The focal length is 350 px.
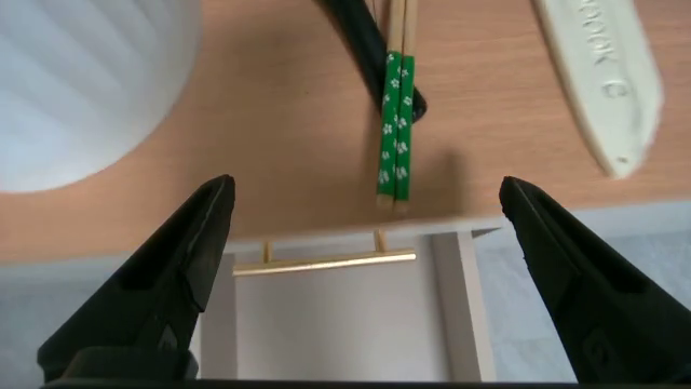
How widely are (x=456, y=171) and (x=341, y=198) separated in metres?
0.067

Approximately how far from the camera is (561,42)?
0.703 ft

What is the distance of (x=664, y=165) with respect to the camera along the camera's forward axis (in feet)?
0.685

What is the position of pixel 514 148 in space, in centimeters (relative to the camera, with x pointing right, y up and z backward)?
(9.8, 2.5, -20.3)

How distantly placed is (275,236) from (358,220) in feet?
0.147

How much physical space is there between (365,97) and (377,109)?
0.035 ft

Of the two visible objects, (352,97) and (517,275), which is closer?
(352,97)

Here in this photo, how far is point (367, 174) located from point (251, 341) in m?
0.468

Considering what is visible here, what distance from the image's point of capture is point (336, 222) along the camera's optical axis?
0.622 ft

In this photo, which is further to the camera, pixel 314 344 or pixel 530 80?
pixel 314 344

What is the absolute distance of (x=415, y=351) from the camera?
56.7cm

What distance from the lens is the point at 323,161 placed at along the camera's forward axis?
0.650ft

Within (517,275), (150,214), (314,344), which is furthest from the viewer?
(517,275)

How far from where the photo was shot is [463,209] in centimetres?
19.4

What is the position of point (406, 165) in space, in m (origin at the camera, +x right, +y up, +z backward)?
(0.033, 0.014, -0.188)

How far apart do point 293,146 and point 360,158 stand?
38 millimetres

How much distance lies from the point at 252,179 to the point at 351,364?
1.539 ft

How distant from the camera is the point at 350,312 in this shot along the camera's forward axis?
58.2 centimetres

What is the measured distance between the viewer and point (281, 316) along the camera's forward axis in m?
0.579

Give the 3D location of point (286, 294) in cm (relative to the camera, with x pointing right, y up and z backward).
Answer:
(-9.6, -17.1, -58.8)

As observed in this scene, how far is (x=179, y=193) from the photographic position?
18.8 centimetres

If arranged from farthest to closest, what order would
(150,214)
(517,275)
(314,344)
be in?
(517,275), (314,344), (150,214)
